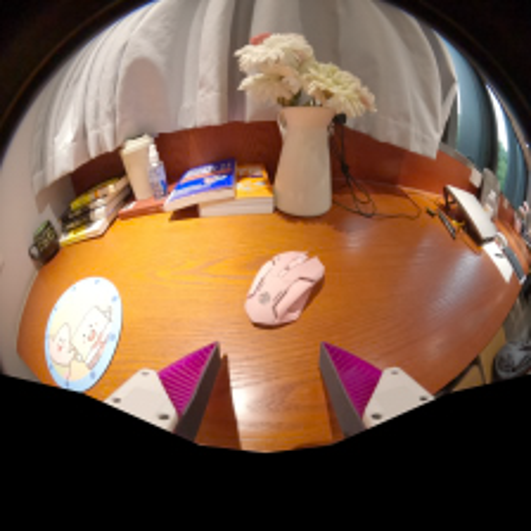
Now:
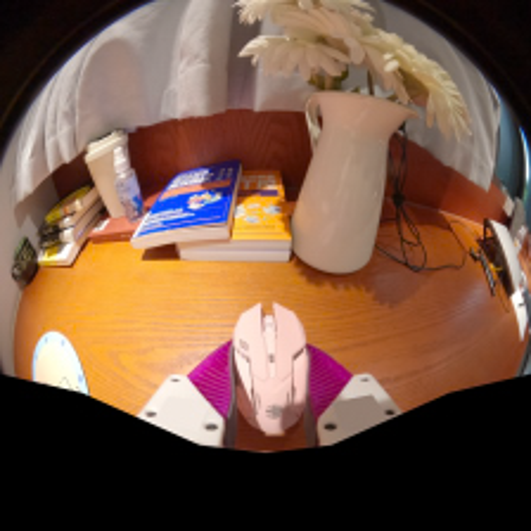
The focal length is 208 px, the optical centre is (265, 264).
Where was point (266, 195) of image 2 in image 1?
[255, 177]
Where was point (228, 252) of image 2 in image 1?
[233, 208]
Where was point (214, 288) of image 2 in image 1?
[225, 228]
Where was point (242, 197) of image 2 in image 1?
[239, 179]
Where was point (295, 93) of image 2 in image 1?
[270, 109]
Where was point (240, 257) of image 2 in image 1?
[241, 211]
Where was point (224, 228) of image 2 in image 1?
[231, 190]
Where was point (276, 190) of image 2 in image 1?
[261, 174]
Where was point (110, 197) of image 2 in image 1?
[139, 184]
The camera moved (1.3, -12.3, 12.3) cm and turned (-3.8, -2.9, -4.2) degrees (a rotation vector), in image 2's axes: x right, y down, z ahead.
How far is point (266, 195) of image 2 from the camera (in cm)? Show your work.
Same point in image 1: (255, 177)
Lens distortion: too large to triangulate
Estimated depth ≈ 31.6 cm
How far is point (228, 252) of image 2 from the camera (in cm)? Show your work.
Same point in image 1: (233, 208)
Lens distortion: small
Corrected for the turn = (233, 208) rotated by (3.8, 2.9, 4.2) degrees = (248, 191)
Disparity in y = 191 − 252 = -61 px
Pixels from centre = 191 − 264 = -73 px
Depth = (focal length × move down − pixels from centre × move ahead) / disparity = (208 × (-12.3) − (-73) × 12.3) / (-61) = (-2558.4 − (-897.9)) / (-61) = -1660.5 / (-61) = 27.2 cm
